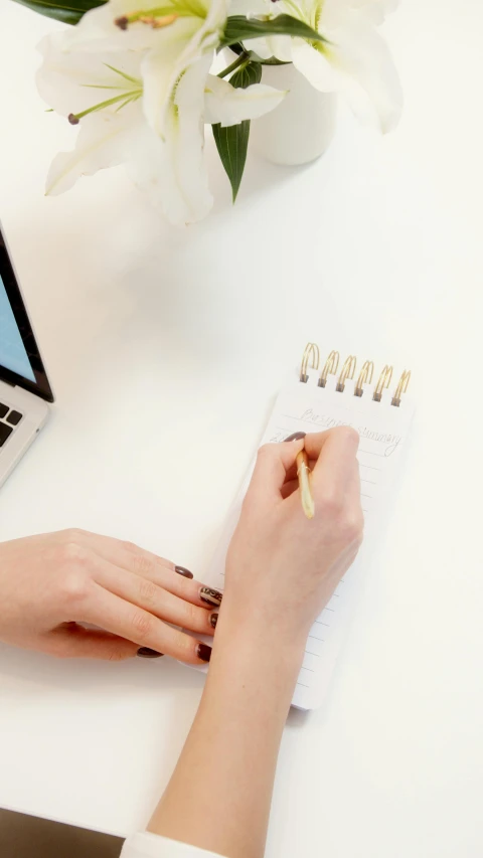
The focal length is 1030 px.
**Question:** Quick one: is the spiral notepad near (376, 476) under 40 millimetres wide? True or false?
**Answer:** False

**Question:** How wide is the white vase near (294, 120) from the gripper's point of view? Reply in plain English.
**Answer:** I'd say 64 millimetres.

**Question:** Can you estimate how long the spiral notepad near (376, 476) is? Reply in plain English.
**Answer:** Approximately 218 millimetres.

**Question:** The white vase near (294, 120) — depth? Reply in plain English.
**Answer:** Roughly 675 millimetres from the viewpoint.

